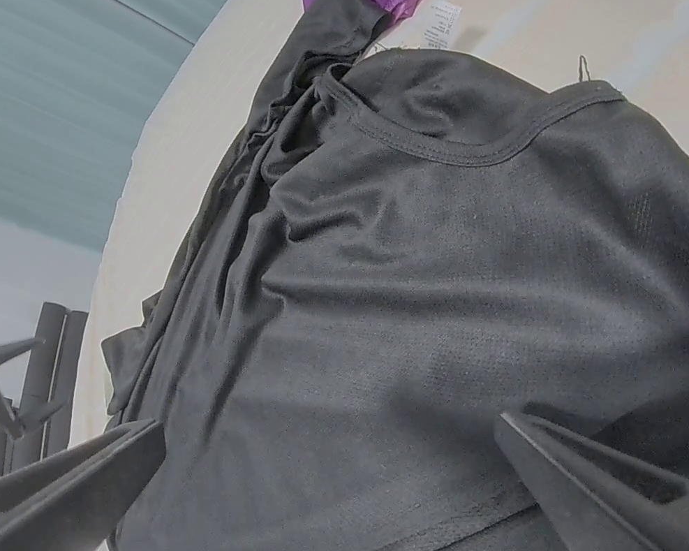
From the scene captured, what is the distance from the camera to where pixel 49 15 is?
39.43 inches

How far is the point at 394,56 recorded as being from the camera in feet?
0.639

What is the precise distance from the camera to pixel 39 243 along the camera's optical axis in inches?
74.28

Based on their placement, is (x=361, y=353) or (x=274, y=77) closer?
(x=361, y=353)

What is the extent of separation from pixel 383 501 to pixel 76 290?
2.551 m

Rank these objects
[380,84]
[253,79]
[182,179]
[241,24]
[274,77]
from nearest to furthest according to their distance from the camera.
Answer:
[380,84]
[274,77]
[253,79]
[182,179]
[241,24]

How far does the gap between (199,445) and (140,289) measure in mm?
334

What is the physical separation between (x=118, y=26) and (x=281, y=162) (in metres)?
1.617

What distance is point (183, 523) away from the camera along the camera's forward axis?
0.229m

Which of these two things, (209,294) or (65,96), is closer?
(209,294)

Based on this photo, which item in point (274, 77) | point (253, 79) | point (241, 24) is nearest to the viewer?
point (274, 77)

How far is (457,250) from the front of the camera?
147 mm

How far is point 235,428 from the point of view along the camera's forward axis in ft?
0.694

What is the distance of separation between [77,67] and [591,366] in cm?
198.1

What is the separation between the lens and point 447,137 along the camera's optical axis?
0.556ft

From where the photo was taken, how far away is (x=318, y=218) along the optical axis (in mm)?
213

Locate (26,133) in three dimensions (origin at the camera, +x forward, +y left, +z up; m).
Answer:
(1.403, 1.679, 0.723)

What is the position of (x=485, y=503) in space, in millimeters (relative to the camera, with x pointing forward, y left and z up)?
(106, -47, -76)

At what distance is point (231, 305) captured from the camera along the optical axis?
0.251 m

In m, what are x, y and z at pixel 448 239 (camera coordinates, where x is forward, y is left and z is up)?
(0.151, -0.044, 0.015)

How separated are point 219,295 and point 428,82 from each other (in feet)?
0.686

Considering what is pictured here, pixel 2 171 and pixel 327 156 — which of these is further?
pixel 2 171

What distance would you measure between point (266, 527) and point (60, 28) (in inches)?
74.76
